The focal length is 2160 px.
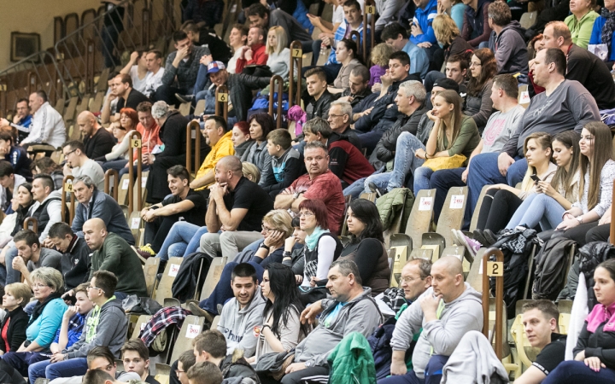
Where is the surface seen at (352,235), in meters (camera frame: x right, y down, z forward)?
(0.26, 0.25, 12.49)

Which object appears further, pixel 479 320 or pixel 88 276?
pixel 88 276

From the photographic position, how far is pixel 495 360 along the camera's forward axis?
9.55 metres

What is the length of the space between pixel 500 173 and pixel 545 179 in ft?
3.89

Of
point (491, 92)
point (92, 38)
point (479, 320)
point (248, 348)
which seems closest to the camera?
point (479, 320)

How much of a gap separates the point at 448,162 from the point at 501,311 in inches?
169

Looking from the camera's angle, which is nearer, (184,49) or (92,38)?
(184,49)

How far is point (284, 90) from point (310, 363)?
910 cm

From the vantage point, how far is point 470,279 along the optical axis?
1201 cm

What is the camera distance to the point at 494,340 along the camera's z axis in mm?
10772

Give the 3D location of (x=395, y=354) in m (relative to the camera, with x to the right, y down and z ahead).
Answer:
(0.43, 0.80, 10.59)

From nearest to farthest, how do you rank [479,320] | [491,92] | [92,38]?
[479,320] < [491,92] < [92,38]

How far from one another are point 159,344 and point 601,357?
5.34 meters

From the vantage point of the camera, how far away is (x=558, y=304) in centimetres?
1067

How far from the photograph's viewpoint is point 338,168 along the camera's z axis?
15541 mm

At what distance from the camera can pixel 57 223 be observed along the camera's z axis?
16296 mm

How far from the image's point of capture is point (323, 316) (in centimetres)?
1147

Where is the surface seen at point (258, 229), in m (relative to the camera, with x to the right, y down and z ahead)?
(-0.35, 0.27, 15.41)

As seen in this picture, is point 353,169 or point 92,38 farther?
point 92,38

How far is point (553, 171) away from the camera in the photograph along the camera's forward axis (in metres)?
12.5

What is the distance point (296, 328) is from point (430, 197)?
2.34m

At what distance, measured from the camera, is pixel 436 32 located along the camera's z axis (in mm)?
17789

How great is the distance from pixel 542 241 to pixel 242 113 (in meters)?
8.65
